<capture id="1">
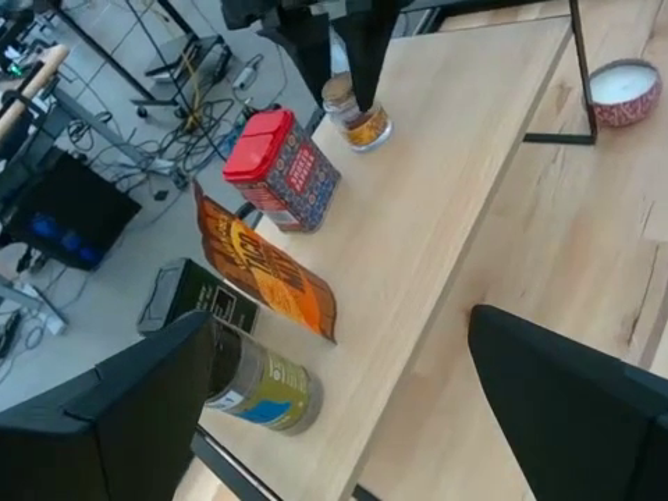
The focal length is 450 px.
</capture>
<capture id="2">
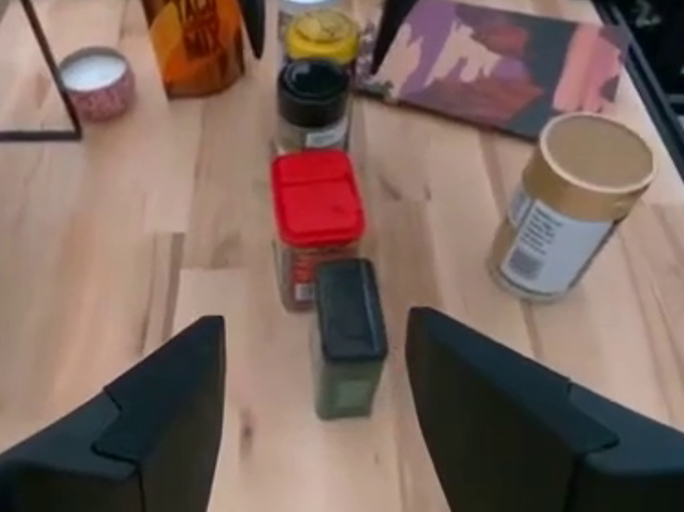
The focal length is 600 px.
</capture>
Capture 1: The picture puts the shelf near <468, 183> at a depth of 13 inches.
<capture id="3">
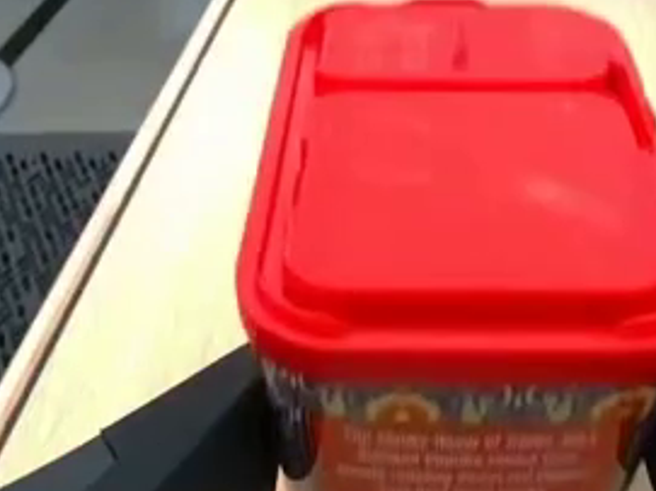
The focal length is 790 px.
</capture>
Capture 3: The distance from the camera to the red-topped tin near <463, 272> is 3 inches.
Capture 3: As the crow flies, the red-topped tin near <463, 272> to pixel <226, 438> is 1 inch.
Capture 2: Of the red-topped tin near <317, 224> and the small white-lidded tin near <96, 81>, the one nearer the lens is the red-topped tin.
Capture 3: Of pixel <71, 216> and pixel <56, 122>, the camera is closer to pixel <71, 216>.
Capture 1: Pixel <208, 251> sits 9 inches from the camera.
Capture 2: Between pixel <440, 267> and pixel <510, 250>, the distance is 2 inches.
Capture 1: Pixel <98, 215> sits 91 inches from the camera.
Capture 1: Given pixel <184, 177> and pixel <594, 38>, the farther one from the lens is pixel <184, 177>.
